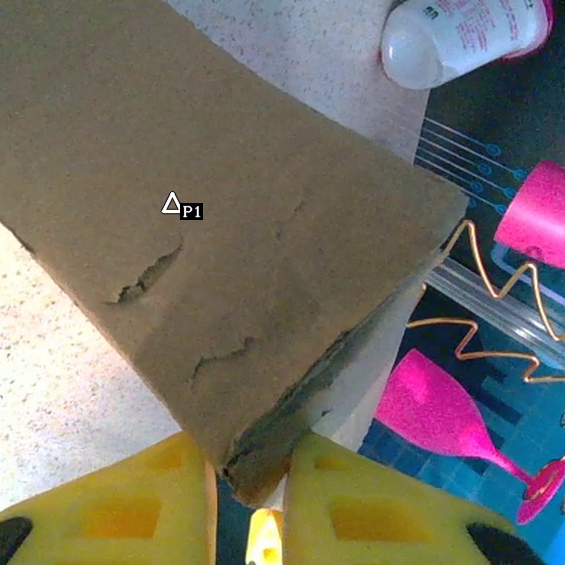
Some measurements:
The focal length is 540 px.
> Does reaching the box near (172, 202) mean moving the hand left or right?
left
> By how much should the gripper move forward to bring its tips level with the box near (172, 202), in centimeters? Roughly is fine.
approximately 2 cm
